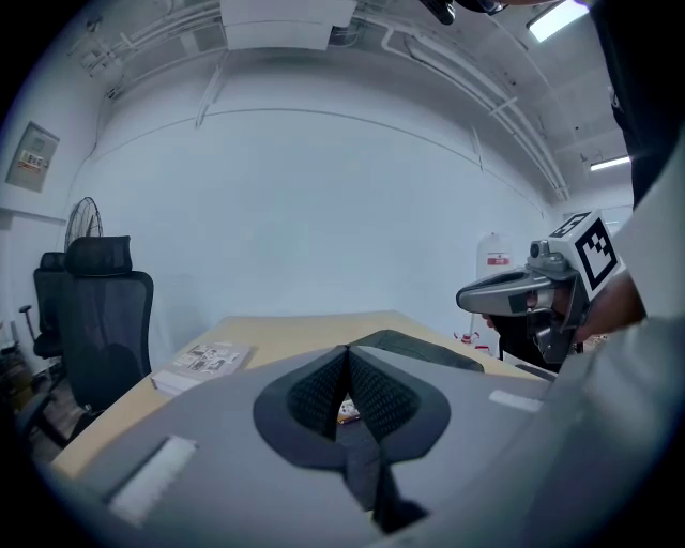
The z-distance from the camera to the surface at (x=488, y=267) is 109.8 cm.
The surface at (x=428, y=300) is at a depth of 107.4 cm.
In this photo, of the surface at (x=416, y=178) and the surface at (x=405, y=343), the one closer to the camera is the surface at (x=405, y=343).
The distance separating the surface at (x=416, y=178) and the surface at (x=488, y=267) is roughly 94.7 cm.
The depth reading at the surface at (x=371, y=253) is 95.3 cm.
